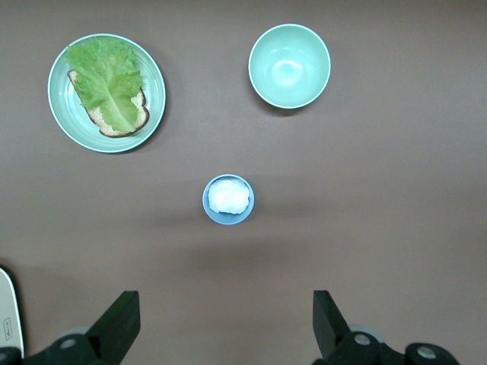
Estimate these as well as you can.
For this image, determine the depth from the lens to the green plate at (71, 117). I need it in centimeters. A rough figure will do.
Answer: 52 cm
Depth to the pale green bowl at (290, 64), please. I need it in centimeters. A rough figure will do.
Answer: 52 cm
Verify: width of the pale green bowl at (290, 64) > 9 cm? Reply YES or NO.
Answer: YES
